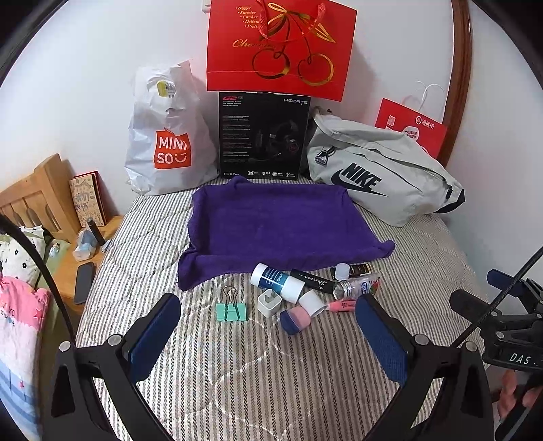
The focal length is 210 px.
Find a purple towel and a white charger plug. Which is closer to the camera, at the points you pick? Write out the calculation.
Purple towel: at (278, 224), depth ≈ 41.3 cm
White charger plug: at (269, 302), depth ≈ 27.0 cm
Comparison: 27.0 < 41.3
Answer: white charger plug
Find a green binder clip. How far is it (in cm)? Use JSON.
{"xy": [231, 310], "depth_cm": 27.1}
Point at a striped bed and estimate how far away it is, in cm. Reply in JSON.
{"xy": [258, 380], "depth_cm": 21.3}
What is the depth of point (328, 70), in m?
0.333
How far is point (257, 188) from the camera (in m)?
0.456
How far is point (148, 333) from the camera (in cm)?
7.0
